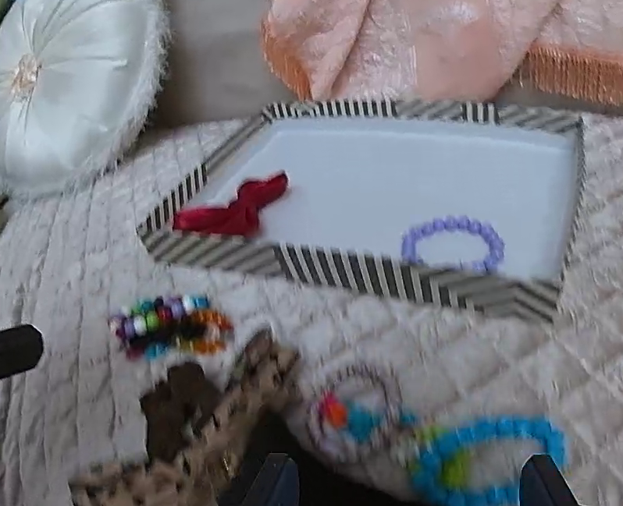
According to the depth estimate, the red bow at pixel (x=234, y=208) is 39.5 cm from the camera.
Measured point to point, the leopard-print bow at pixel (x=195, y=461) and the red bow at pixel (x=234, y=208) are 22.4 cm apart.
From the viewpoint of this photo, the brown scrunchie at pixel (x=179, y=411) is 24.2 cm away.
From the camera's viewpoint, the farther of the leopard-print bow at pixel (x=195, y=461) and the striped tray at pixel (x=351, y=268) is the striped tray.
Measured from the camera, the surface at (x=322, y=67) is 55.9 cm away.
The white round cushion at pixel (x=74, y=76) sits 56.3 cm from the camera.
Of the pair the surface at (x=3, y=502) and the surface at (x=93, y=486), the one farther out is the surface at (x=3, y=502).
